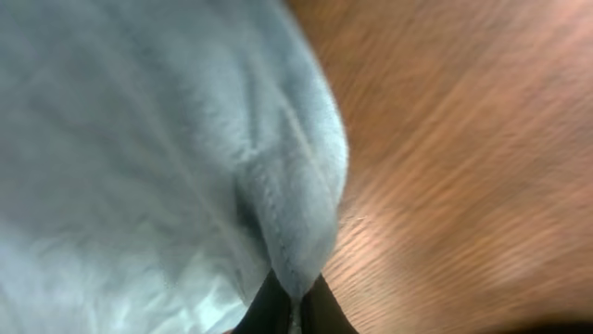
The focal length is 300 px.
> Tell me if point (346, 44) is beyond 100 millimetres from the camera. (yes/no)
no
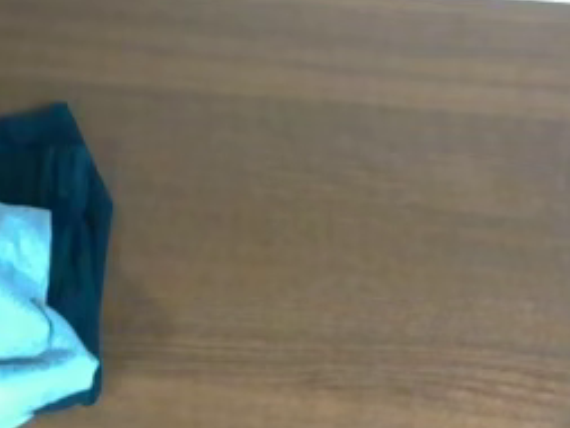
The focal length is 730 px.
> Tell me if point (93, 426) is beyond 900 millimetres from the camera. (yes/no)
no
